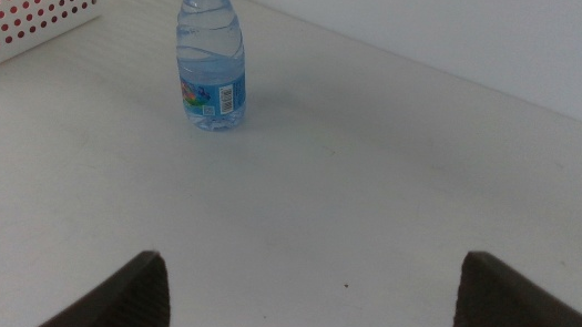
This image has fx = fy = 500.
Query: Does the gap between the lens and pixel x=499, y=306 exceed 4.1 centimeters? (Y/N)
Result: Y
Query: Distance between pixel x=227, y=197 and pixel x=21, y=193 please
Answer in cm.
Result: About 18.4 centimeters, straight-line.
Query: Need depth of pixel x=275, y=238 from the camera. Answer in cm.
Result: Its depth is about 43.2 centimeters.
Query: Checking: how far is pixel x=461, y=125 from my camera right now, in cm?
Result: Around 55.6 centimeters.
